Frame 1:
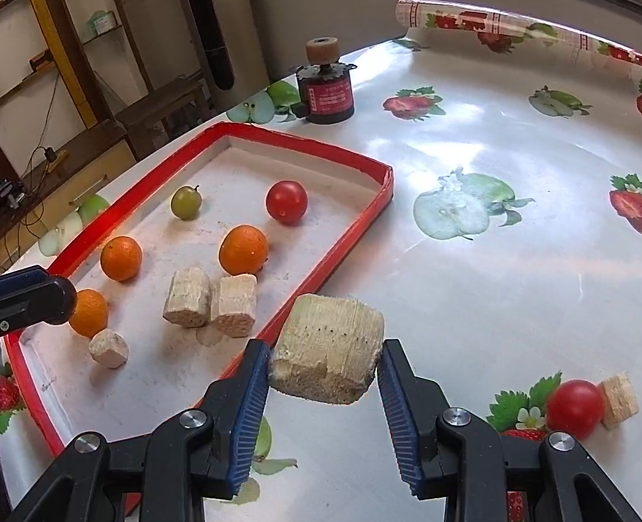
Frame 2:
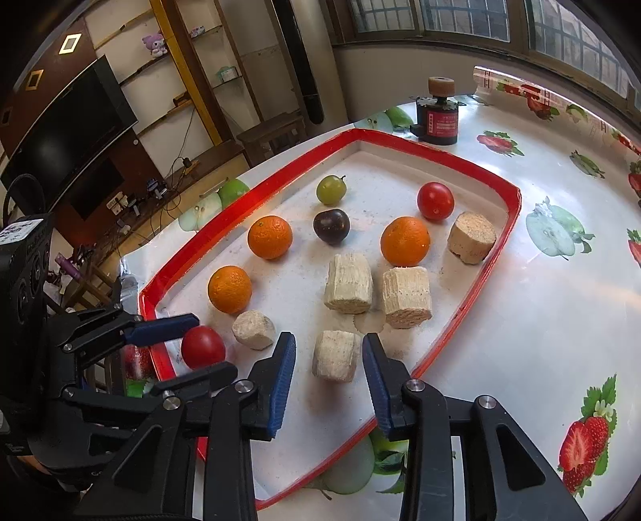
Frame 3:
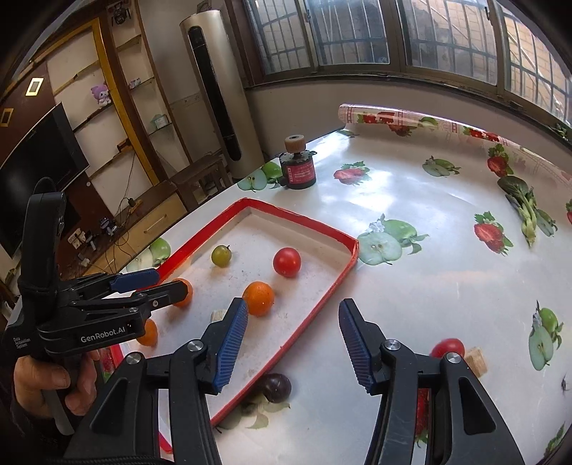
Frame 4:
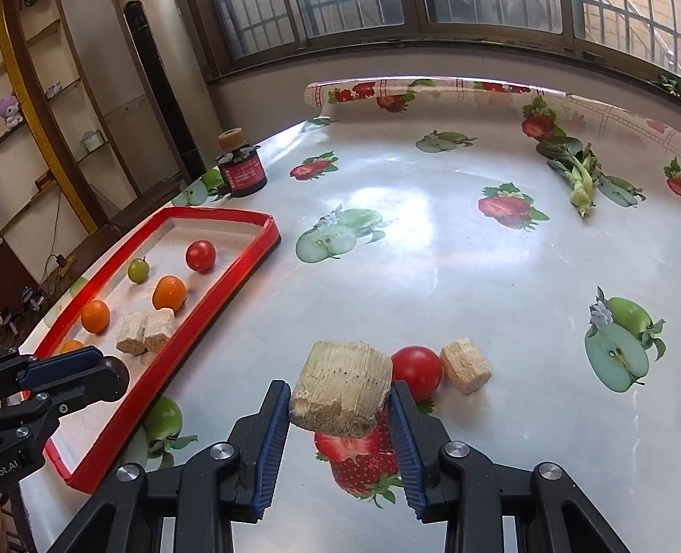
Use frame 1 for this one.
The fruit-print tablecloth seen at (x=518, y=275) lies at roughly 21.8 centimeters from the camera.
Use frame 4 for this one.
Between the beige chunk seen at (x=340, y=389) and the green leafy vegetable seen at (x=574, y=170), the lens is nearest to the beige chunk.
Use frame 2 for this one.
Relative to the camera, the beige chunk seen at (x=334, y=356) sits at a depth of 12.4 centimeters.
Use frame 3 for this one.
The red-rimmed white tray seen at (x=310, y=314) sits 18.7 centimeters from the camera.
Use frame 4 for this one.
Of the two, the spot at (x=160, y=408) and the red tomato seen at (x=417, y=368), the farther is the spot at (x=160, y=408).
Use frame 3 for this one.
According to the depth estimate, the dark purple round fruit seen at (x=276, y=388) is 15.3 centimeters from the camera.
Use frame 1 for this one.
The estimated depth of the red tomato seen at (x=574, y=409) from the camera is 13.6 centimeters.
